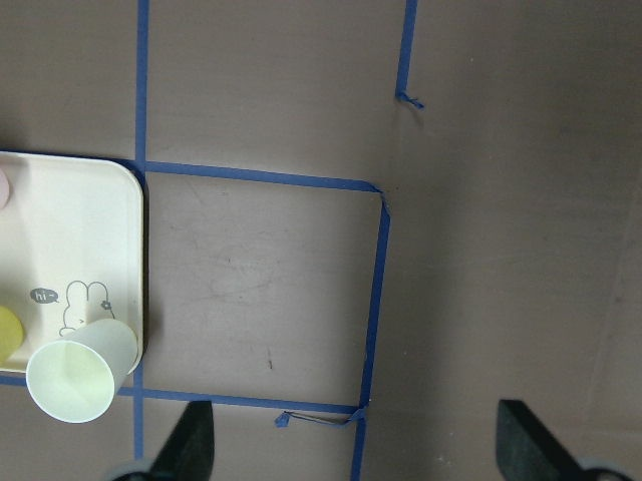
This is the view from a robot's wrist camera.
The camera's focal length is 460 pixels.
Prompt: What is the depth value of the cup at (76, 373)? I need it in millimetres.
Response: 427 millimetres

Prompt: Operator question: is the cup at (76, 373) on the right of the gripper? (Y/N)
Response: N

